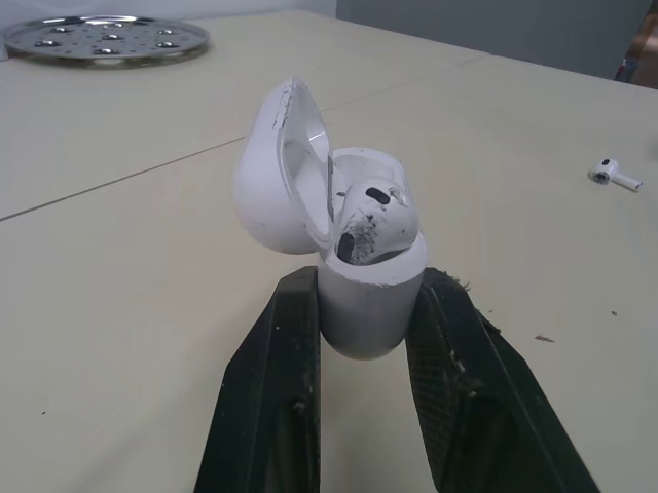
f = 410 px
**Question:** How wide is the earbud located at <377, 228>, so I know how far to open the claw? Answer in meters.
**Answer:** about 0.014 m

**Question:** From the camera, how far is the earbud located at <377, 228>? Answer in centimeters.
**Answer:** about 7.0 cm

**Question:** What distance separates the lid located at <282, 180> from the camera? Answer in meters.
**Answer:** about 0.063 m

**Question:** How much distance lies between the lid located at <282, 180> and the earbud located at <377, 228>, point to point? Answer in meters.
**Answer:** about 0.018 m

